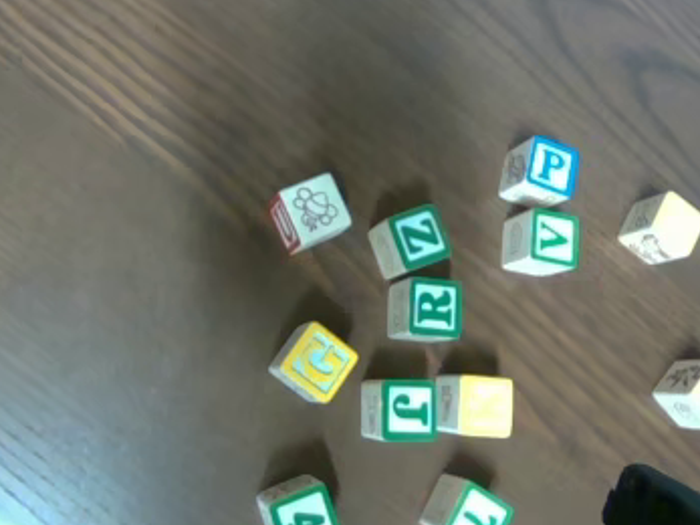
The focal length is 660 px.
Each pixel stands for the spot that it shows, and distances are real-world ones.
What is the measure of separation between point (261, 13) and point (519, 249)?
20.1 centimetres

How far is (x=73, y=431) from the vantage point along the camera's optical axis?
0.308 m

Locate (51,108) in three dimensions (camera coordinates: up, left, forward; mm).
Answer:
(81, 157, 332)

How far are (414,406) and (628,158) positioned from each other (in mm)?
230

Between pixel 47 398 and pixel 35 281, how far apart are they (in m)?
0.058

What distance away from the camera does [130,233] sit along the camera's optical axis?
0.333m

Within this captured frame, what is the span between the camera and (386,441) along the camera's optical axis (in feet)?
1.076

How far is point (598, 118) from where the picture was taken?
1.448ft

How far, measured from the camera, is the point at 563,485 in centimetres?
38.6

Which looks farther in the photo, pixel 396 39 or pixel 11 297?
pixel 396 39

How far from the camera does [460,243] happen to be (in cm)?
39.3

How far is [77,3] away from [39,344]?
186 mm

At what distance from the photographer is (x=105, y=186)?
333mm

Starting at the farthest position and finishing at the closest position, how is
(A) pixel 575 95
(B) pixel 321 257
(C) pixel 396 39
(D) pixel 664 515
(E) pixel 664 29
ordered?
(E) pixel 664 29 → (A) pixel 575 95 → (C) pixel 396 39 → (B) pixel 321 257 → (D) pixel 664 515

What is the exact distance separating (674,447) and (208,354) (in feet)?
0.945

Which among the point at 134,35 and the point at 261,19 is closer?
the point at 134,35

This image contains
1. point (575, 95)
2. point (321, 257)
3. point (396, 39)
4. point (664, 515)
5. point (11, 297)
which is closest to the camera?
point (664, 515)

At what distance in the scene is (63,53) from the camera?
1.112 feet

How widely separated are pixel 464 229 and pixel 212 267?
151mm

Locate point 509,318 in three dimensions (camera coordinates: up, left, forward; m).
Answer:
(-0.033, -0.092, 0.394)

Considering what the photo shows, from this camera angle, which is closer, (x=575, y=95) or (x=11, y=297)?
(x=11, y=297)

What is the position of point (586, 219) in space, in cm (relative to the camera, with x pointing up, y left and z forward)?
(2.7, -14.5, 42.4)

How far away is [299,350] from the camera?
0.320 m
